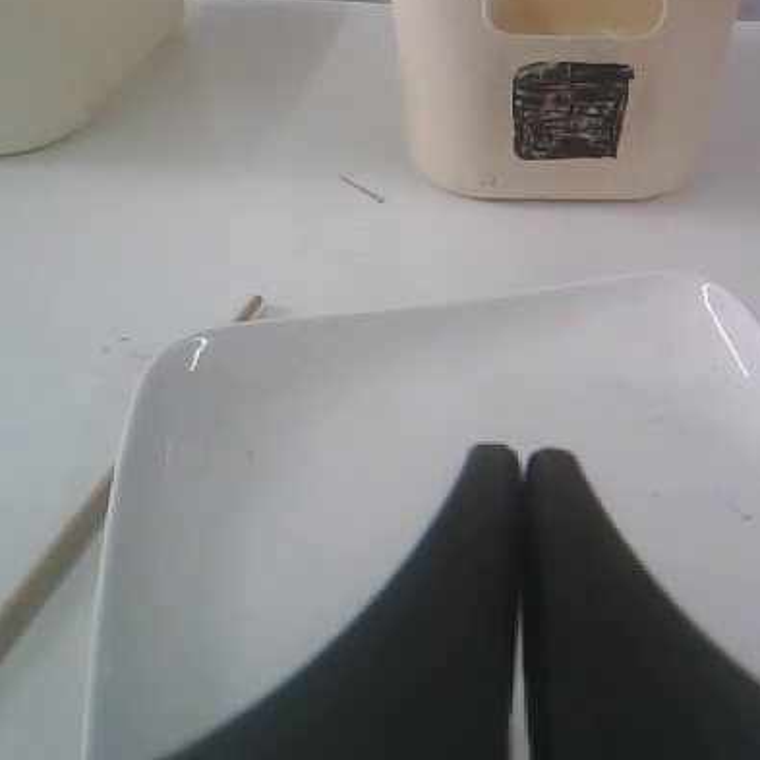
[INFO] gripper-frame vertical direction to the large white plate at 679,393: down
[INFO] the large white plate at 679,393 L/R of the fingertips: right
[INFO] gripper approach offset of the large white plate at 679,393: 9 inches
